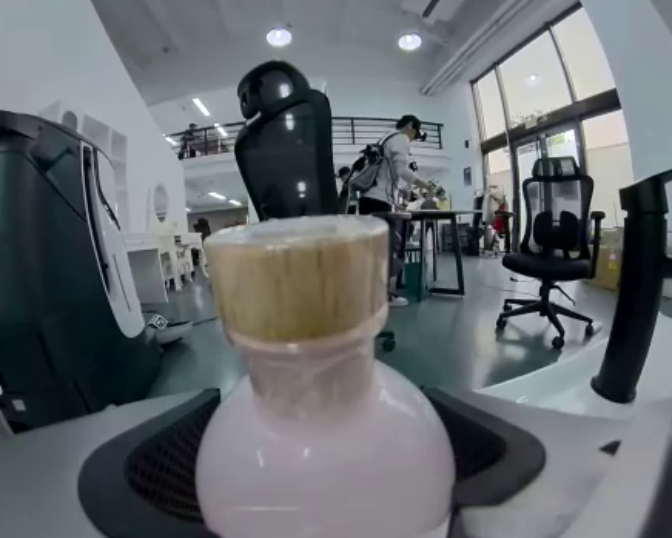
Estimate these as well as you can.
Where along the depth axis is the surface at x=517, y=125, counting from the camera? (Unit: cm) 362
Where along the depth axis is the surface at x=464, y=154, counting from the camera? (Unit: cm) 503
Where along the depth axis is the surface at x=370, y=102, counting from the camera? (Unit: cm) 528
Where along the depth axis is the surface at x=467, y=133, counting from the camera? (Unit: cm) 477
